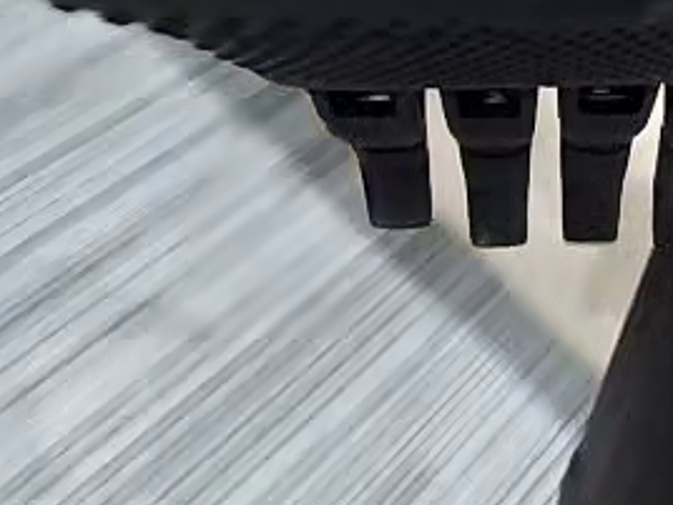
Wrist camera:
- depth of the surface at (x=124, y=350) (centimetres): 65.2
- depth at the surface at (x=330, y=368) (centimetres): 64.0
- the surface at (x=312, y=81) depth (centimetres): 10.3
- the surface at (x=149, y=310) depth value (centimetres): 66.1
